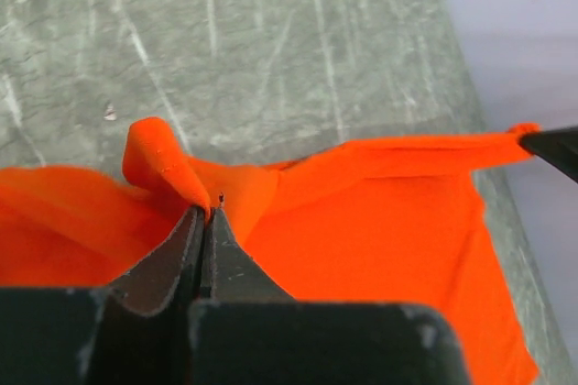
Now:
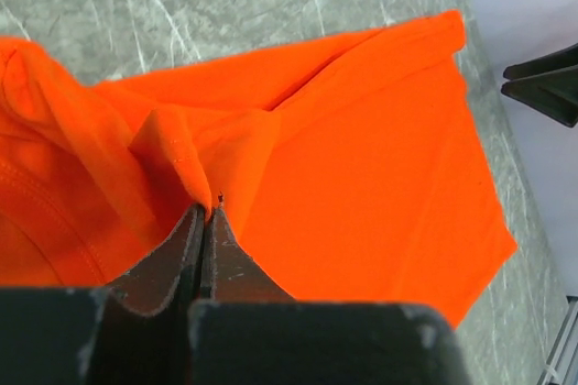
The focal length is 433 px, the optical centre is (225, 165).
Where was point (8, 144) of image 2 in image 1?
hidden
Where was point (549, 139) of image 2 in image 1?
[567, 254]
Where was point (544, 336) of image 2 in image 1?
out of view
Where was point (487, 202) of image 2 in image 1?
[505, 324]
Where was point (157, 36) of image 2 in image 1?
hidden
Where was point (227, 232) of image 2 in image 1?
on the gripper
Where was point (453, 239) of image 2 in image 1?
[472, 369]
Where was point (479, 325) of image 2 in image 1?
out of view
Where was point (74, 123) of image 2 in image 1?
hidden
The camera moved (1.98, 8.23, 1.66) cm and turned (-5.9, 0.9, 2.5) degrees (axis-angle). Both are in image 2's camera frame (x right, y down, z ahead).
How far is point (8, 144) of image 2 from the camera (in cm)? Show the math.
Same point in image 1: hidden, so can't triangulate
Depth by eye ~ 21.9 cm
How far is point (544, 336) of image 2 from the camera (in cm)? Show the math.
Same point in image 1: out of view, so can't triangulate
Depth by eye ~ 60.1 cm
